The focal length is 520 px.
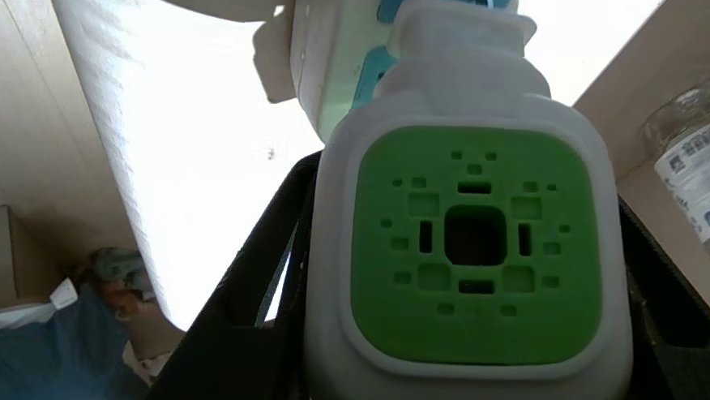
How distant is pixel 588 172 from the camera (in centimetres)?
7.8

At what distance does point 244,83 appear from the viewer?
0.166 meters

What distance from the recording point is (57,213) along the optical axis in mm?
1480

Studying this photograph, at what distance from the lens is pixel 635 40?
21.9 centimetres

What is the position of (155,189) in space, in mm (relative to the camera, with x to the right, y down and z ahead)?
(-77, -4, 211)

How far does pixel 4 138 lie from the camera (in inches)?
46.64

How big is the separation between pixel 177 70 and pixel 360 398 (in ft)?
0.384

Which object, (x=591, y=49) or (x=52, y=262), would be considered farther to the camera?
(x=52, y=262)

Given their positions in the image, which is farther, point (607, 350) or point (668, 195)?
point (668, 195)

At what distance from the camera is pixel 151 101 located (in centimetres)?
16.5

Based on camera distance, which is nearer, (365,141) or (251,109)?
(365,141)

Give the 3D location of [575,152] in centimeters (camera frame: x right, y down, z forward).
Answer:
(3.5, -0.7, 7.9)

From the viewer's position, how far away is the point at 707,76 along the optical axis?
281mm

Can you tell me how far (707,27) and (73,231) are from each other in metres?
1.673

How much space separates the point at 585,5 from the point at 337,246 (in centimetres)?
15.8

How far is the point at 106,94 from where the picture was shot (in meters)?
0.167

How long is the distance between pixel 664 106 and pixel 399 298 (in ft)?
0.973

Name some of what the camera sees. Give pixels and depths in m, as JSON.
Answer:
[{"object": "white power strip", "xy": [344, 6], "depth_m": 0.126}]
